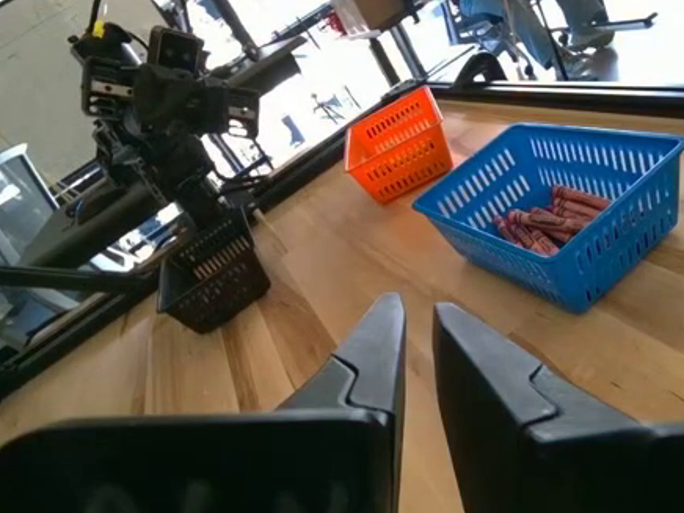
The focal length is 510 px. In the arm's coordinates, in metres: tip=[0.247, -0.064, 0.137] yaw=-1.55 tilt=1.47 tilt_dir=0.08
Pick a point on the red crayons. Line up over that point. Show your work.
Red crayons: at (560, 218)
Spot straight below the gripper: below the picture
Error right in the picture ≈ 0.055 m
Error up in the picture ≈ 0.229 m
Picture right, in the arm's axes = (cos(yaw), sin(yaw)) = (cos(-1.55), sin(-1.55)) = (0.021, -1.000)
Picture up, in the arm's axes = (-sin(yaw), cos(yaw)) = (1.000, 0.021)
Move = error right × picture right + error up × picture up = 0.055 × (0.021, -1.000) + 0.229 × (1.000, 0.021) = (0.230, -0.050) m
New position = tip + move = (0.247, -0.064) + (0.230, -0.050) = (0.477, -0.114) m
Distance to move = √(0.230² + (-0.050)²) = 0.235 m
Already lined up (within 0.02 m)? 0.235 ≥ 0.02, so no
